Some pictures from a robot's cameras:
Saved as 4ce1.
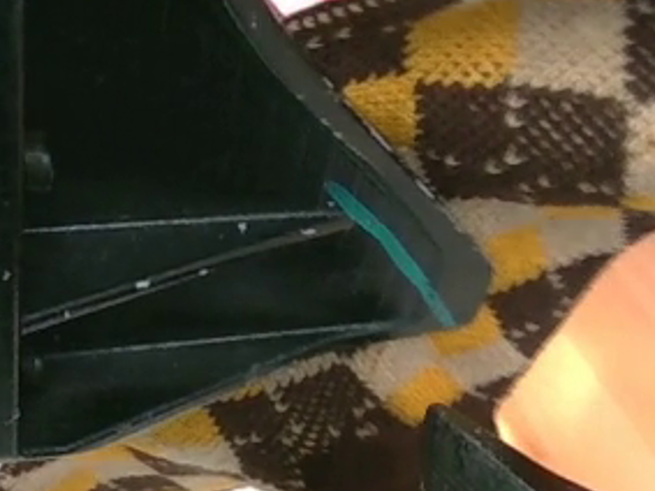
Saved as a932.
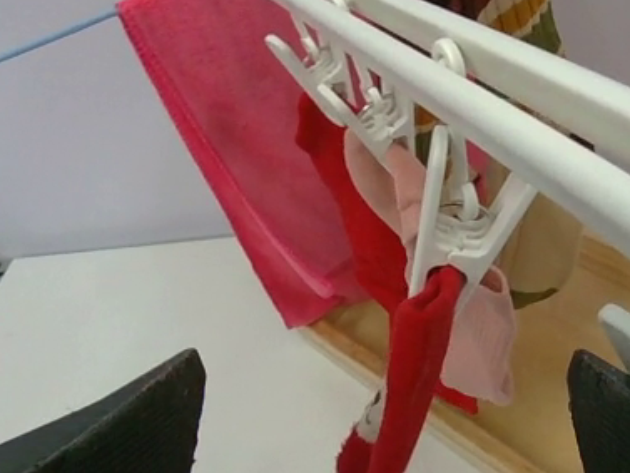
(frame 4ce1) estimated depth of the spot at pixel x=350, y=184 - 114mm
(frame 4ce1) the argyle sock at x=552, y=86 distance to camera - 124mm
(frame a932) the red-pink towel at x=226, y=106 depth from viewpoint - 440mm
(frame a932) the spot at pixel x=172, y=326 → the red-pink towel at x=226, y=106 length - 360mm
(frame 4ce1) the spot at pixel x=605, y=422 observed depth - 539mm
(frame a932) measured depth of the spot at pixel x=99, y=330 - 768mm
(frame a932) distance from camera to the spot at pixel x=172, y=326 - 734mm
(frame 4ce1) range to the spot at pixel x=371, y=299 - 130mm
